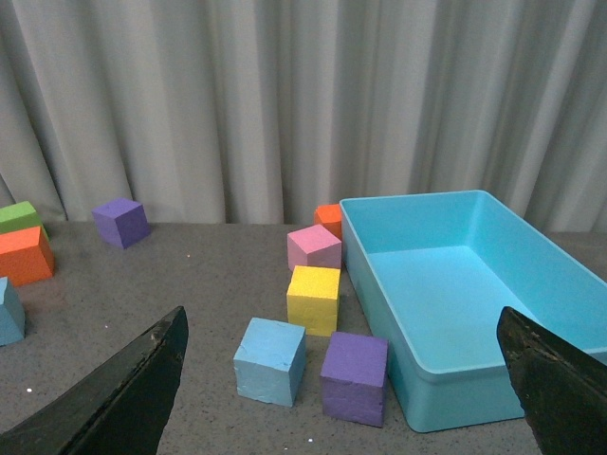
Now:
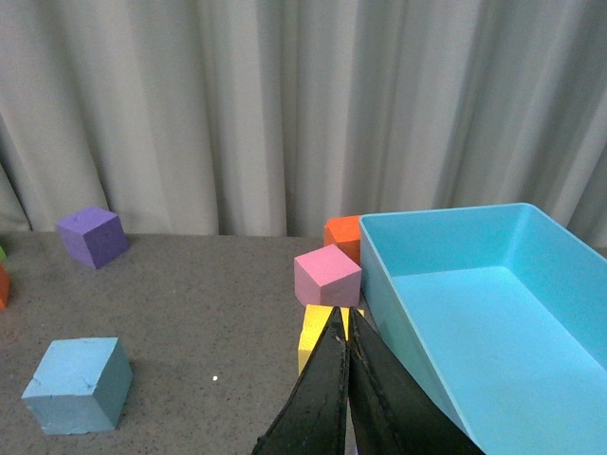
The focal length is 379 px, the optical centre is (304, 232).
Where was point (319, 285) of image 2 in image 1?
[306, 253]
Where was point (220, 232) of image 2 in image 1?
[227, 221]
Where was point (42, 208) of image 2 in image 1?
[77, 200]
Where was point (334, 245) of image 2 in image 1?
[320, 224]
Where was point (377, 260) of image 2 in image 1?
[351, 231]
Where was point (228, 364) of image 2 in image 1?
[232, 315]
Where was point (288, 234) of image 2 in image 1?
[285, 222]
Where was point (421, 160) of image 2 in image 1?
[395, 157]
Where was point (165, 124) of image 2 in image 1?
[182, 128]
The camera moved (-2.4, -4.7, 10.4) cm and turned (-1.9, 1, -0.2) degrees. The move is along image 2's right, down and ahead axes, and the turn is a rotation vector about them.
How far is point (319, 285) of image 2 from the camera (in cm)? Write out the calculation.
Match in image 1: (306, 253)
Lens distortion: small
With the camera's turn undone = (306, 253) rotated by (1.9, -1, 0.2) degrees = (299, 240)
Shift in y = 240 - 285 = -45 px
Pixels from centre = 240 - 232 = 8 px
Depth = (focal length * move down - pixels from centre * move ahead) / shift = (379 * (-4.7) - 8 * 10.4) / (-45) = (-1781.3 - 83.2) / (-45) = -1864.5 / (-45) = 41.4 cm
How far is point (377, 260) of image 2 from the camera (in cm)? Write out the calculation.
Match in image 1: (351, 231)
Lens distortion: small
With the camera's turn undone = (351, 231) rotated by (1.9, -1, 0.2) degrees = (344, 219)
Shift in y = 219 - 260 = -41 px
Pixels from centre = 219 - 232 = -13 px
Depth = (focal length * move down - pixels from centre * move ahead) / shift = (379 * (-4.7) - (-13) * 10.4) / (-41) = (-1781.3 - (-135.2)) / (-41) = -1646.1 / (-41) = 40.1 cm
